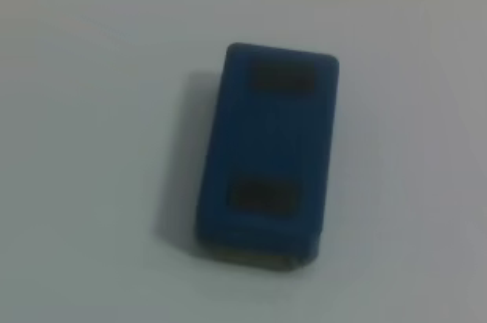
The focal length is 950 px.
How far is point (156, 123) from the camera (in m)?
0.47
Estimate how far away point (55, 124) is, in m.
0.47
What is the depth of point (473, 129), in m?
0.46
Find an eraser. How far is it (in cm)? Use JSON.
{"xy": [266, 152], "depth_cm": 43.0}
